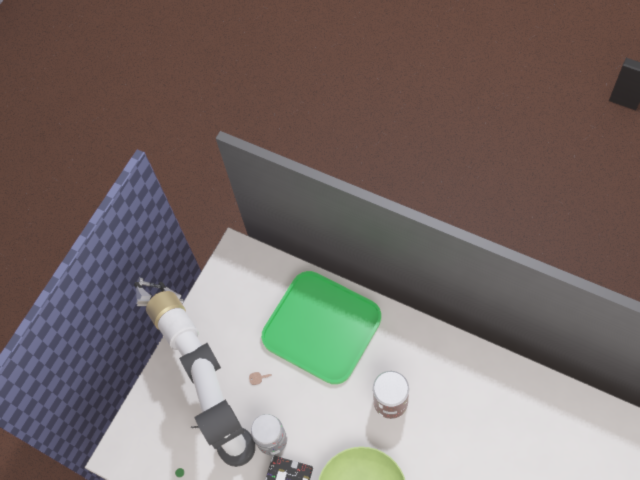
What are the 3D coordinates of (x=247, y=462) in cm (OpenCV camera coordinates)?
(-15.1, 46.3, 184.9)

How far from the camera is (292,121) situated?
119.60 inches

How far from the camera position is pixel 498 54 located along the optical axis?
3.10m

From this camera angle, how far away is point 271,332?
6.472ft

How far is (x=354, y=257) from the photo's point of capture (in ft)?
6.76

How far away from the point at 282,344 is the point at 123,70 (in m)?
1.60

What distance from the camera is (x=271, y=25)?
10.563 feet

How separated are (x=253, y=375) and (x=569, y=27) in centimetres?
188.5

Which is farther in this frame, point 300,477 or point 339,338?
point 339,338

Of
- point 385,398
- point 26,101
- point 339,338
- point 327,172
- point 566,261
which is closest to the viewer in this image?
point 385,398

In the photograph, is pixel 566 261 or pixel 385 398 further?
pixel 566 261

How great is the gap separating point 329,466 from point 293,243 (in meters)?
0.59

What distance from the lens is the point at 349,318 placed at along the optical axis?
1.97 metres

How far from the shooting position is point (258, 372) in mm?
1935

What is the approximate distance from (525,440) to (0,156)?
2.08 meters

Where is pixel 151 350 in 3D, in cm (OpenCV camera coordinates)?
(-46.5, 30.5, 245.3)

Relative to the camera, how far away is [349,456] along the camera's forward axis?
1.82 m
